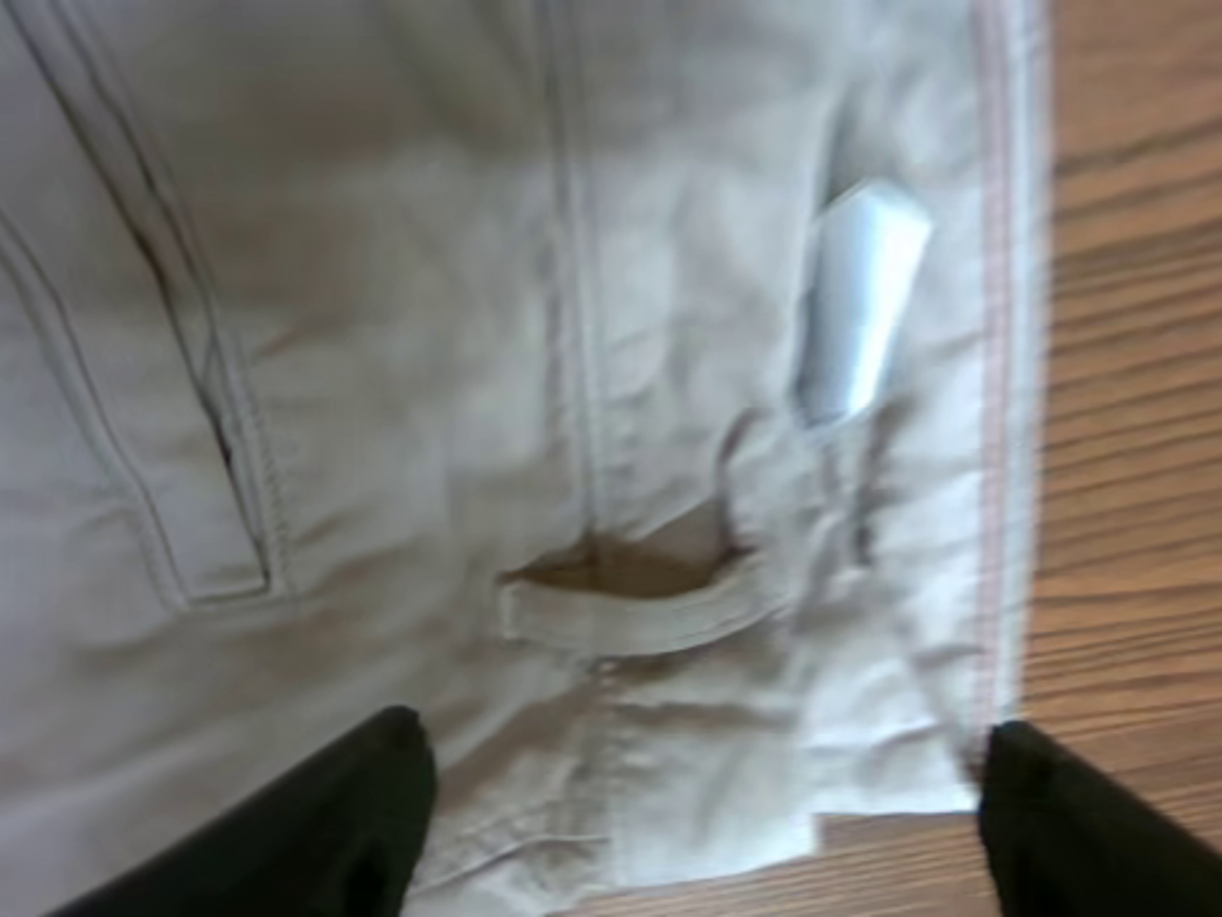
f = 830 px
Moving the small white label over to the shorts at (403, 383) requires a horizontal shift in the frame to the left.
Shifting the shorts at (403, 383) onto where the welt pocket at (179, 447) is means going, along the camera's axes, 4.6 centimetres to the left, 1.3 centimetres down and 0.3 centimetres back.
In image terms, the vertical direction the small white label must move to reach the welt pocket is down.
